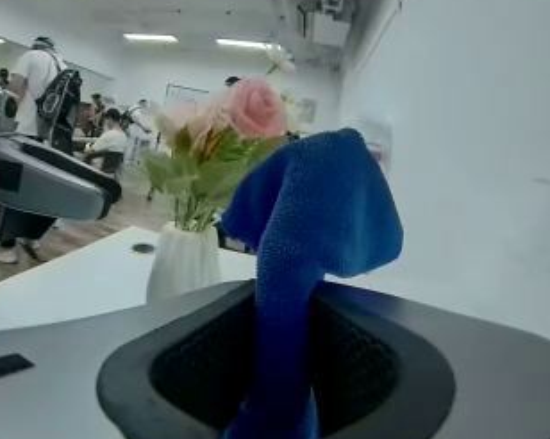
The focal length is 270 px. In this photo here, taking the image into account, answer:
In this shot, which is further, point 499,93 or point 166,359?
point 499,93

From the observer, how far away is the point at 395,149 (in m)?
1.428

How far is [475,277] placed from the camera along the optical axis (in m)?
0.590

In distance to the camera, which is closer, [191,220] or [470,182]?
[191,220]

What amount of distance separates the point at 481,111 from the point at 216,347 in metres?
0.865

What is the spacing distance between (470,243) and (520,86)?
420mm

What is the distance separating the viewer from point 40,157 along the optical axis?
20.4 centimetres

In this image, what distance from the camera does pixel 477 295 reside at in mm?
572

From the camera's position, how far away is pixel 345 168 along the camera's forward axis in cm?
9.3

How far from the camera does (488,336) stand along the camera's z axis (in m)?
0.059

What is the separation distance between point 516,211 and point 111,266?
0.854m

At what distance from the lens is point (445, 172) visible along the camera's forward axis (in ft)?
2.711

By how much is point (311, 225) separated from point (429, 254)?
0.957 meters

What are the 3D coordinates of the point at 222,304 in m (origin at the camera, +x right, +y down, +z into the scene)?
(-0.018, 0.029, 0.093)

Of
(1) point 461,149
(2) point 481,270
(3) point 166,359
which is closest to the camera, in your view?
(3) point 166,359

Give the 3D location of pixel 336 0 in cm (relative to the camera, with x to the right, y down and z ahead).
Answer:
(74.8, -262.0, 251.3)

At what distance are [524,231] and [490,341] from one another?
0.587 meters

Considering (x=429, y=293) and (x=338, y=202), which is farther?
(x=429, y=293)

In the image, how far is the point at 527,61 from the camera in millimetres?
393

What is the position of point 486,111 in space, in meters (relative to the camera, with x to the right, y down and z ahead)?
(0.589, -0.266, 0.579)

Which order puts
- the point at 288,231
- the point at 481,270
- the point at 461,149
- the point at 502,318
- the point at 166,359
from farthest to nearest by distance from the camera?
the point at 461,149
the point at 481,270
the point at 502,318
the point at 288,231
the point at 166,359

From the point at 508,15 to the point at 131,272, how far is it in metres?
1.106

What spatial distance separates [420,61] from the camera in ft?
3.532
